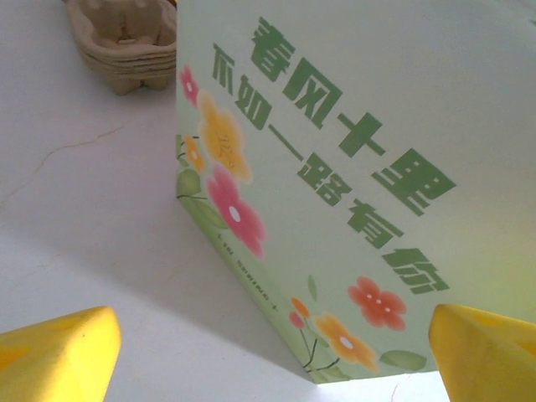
1. Based on the wrist camera, what up or down move of the end effector aligns it with the pale green paper bag located at x=356, y=140? [centimeters] Answer in a sentence.
I'd say 4.3 cm up.
2. What lateral correction lines the TCP up with the pale green paper bag located at x=356, y=140? [centimeters] Tell me briefly.
Around 2.7 cm right.
3. Along the approach direction, how far must the gripper still advance to reach the pale green paper bag located at x=356, y=140? [centimeters] Tell me briefly.
The pale green paper bag located at x=356, y=140: 3.7 cm.
